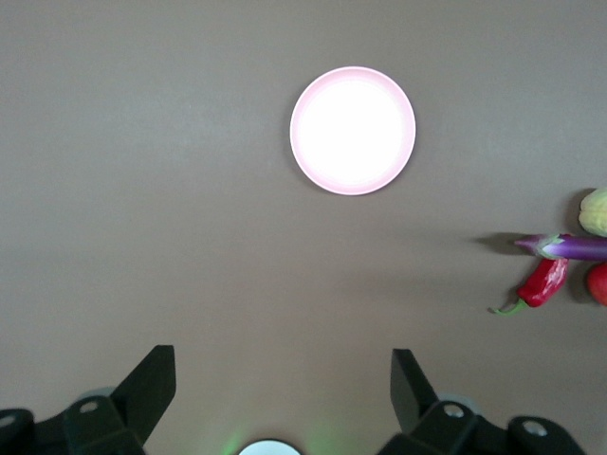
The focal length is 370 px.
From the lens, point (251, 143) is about 615 mm away.
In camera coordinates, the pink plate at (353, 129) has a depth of 597 mm.
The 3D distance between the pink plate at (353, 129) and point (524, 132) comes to 282 mm.
